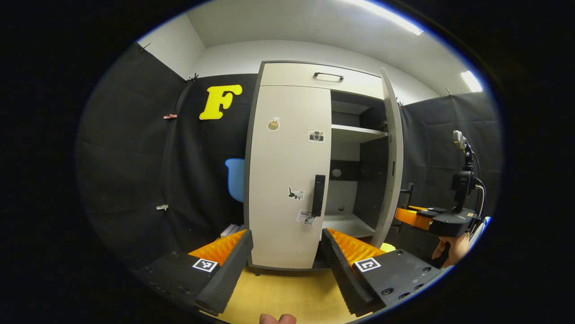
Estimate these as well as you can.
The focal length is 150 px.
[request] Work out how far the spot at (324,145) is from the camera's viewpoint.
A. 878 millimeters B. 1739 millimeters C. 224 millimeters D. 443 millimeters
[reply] D. 443 millimeters
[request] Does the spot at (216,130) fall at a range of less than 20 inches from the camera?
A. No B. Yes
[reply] A. No
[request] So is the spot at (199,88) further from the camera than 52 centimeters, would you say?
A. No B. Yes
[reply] B. Yes
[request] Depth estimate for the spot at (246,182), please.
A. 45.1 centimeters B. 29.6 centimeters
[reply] A. 45.1 centimeters
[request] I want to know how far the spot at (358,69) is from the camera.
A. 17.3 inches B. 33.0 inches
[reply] A. 17.3 inches
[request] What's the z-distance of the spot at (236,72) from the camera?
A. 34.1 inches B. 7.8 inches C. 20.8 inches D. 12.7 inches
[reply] A. 34.1 inches
